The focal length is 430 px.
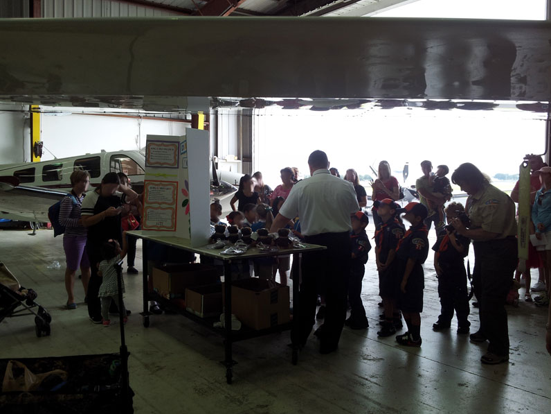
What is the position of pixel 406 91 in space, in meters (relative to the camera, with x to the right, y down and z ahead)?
(0.41, -0.36, 1.35)

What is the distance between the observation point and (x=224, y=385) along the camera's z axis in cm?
328

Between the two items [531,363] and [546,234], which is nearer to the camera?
[531,363]

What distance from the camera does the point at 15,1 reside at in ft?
46.3

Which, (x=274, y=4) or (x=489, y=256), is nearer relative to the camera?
(x=489, y=256)

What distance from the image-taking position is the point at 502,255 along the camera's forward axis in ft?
11.4

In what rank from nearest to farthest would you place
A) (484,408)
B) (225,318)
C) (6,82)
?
(6,82), (484,408), (225,318)

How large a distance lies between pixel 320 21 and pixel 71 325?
4.64 metres

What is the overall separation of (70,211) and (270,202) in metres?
3.41

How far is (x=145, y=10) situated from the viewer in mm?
16358

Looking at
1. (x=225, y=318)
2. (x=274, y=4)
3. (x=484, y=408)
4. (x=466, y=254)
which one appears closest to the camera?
(x=484, y=408)

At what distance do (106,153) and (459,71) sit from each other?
9701 millimetres

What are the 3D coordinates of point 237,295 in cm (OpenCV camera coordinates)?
(-34, 79, 381)

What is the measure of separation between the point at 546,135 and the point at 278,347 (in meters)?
7.16

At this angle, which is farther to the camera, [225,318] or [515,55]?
[225,318]

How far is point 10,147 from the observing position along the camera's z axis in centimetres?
1447

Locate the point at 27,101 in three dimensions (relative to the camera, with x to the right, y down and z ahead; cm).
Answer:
(-88, -37, 153)

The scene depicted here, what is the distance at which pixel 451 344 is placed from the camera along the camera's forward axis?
13.4 feet

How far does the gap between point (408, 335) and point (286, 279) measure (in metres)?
1.97

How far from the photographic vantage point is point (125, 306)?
526 centimetres

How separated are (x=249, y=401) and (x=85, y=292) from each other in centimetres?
330

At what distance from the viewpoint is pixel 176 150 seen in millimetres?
4338

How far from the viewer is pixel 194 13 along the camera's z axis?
52.4 feet
